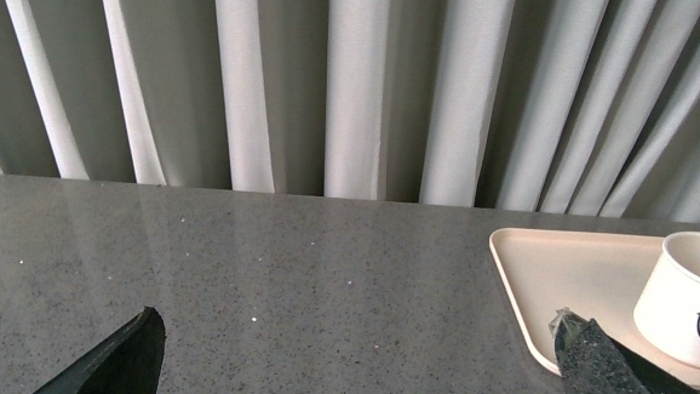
> How far laterally do the gripper fingers have to travel to be aligned with the mug?
Right by 0.288 m
> Work out how far the mug is from the camera's viewpoint.
Approximately 0.399 m
